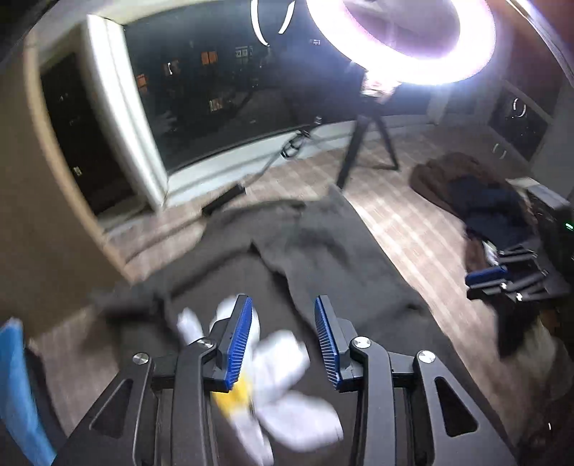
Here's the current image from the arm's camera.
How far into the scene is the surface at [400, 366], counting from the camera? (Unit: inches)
Around 2.4 inches.
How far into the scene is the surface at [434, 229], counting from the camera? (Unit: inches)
Around 11.3 inches.
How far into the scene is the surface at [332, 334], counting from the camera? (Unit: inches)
Around 3.2 inches.
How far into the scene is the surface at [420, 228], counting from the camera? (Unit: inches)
Around 11.2 inches.
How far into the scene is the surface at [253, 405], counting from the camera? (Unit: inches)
Around 6.6 inches.
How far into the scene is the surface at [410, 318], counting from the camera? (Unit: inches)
Around 8.3 inches.
